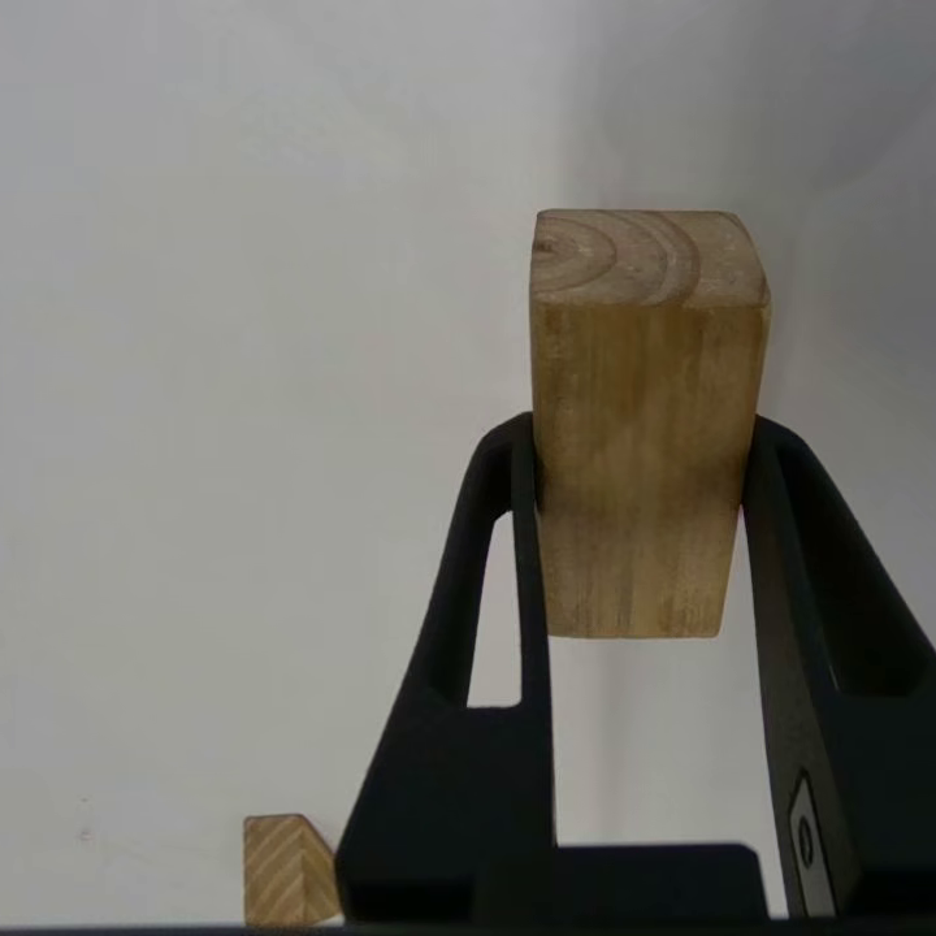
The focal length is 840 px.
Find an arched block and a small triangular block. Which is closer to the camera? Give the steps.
Arched block: at (644, 338), depth ≈ 10.2 cm
Small triangular block: at (289, 867), depth ≈ 27.5 cm
Depths: 10.2 < 27.5
Closer: arched block
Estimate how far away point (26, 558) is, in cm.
23.3
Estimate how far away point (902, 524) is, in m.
0.171
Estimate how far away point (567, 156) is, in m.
0.144
